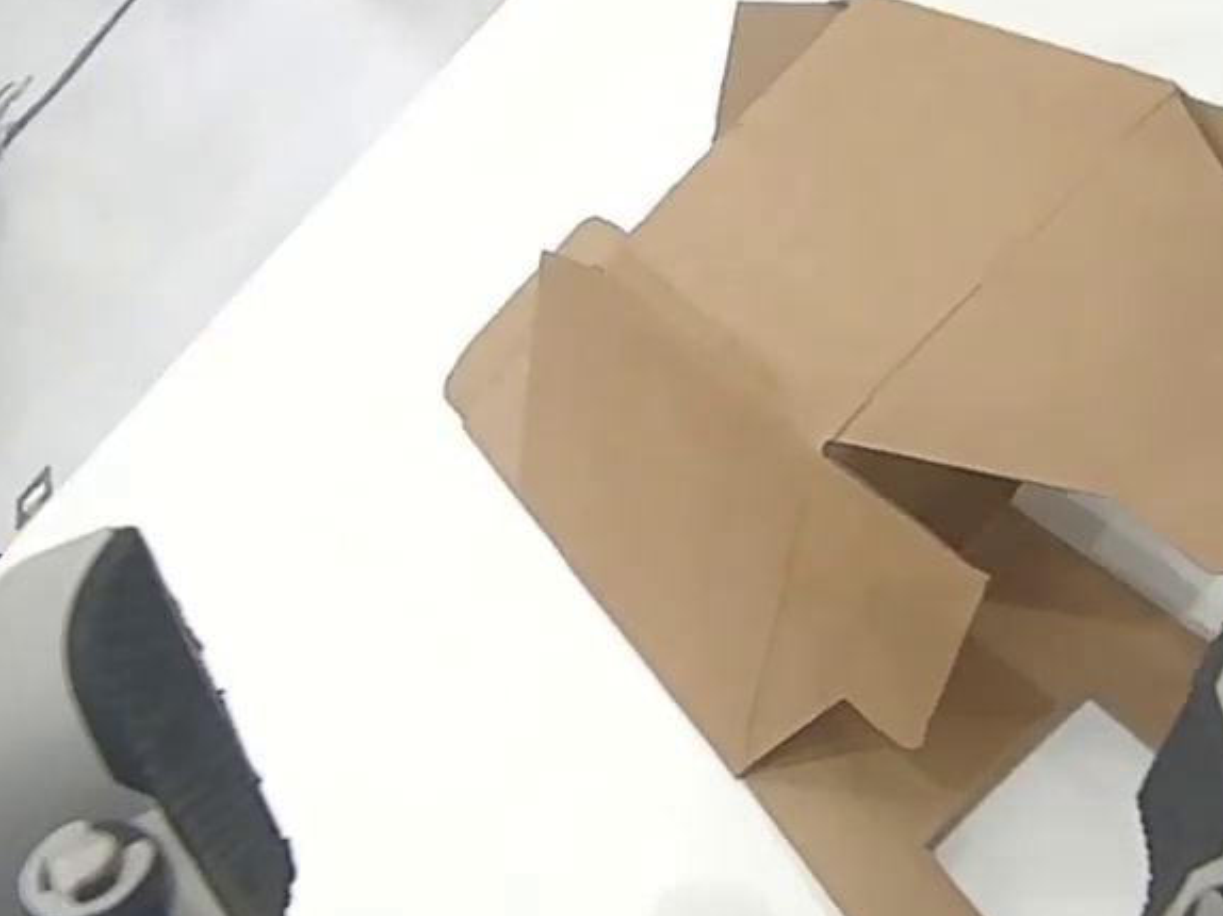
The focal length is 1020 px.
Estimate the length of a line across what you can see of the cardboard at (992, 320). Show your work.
Actual span ≈ 14.6 cm
Edge pixels: (682, 708), (1178, 89)
Span in the image = √((1178 − 682)² + (708 − 89)²) = 793 px
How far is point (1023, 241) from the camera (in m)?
0.161
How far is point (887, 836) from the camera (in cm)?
18.9
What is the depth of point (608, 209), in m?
0.332
